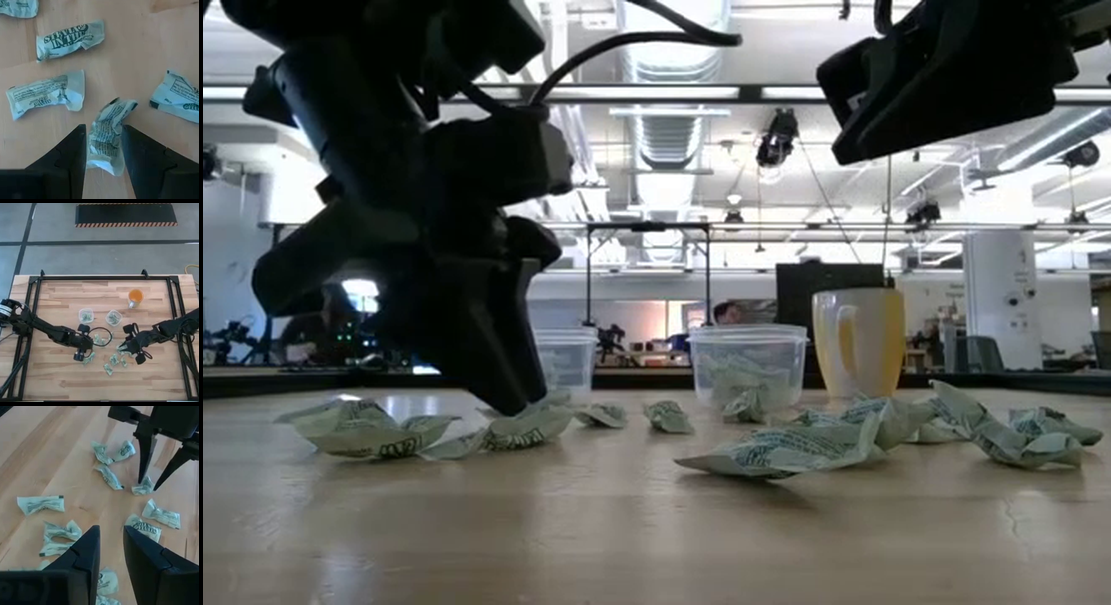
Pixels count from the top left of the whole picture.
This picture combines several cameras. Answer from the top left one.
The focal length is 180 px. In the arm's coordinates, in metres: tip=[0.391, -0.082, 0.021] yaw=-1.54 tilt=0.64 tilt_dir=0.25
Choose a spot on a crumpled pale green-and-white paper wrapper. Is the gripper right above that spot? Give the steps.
Crumpled pale green-and-white paper wrapper: at (107, 135)
Where the gripper would land: (105, 132)
Error right in the picture ≈ 0.001 m
Error up in the picture ≈ -0.002 m
Picture right, in the arm's axes = (cos(yaw), sin(yaw)) = (cos(-1.54), sin(-1.54)) = (0.031, -1.000)
Picture up, in the arm's axes = (-sin(yaw), cos(yaw)) = (1.000, 0.031)
Move = error right × picture right + error up × picture up = 0.001 × (0.031, -1.000) + (-0.002) × (1.000, 0.031) = (-0.002, -0.001) m
New position = tip + move = (0.391, -0.082) + (-0.002, -0.001) = (0.389, -0.083) m
Length of the move = √((-0.002)² + (-0.001)²) = 0.002 m
Lined up (within 0.02 m)? 0.002 < 0.02, so yes
